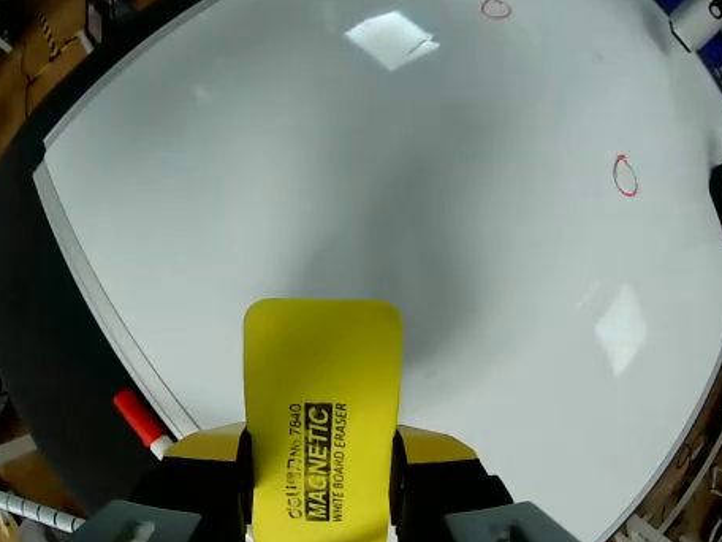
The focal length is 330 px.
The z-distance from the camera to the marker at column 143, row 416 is 15.4 centimeters.
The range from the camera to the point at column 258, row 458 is 8.3 centimeters.
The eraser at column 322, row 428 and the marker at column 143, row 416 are 14.1 centimeters apart.
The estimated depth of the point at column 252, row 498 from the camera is 7.8 centimeters.
